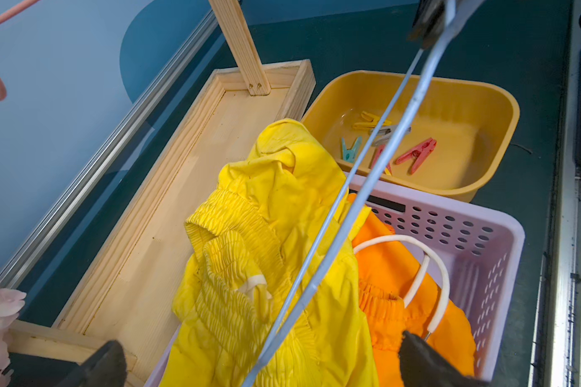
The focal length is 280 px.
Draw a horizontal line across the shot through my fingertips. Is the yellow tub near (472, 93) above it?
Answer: Yes.
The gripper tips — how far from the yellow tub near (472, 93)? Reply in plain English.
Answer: The gap between the jaw tips and the yellow tub near (472, 93) is about 408 millimeters.
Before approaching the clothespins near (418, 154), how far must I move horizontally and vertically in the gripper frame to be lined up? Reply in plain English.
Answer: To center the clothespins near (418, 154) on the tool axis, the gripper moves 222 millimeters right and 56 millimeters down.
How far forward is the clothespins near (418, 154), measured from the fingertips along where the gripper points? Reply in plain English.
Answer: The axial distance from the jaws to the clothespins near (418, 154) is 305 millimeters.
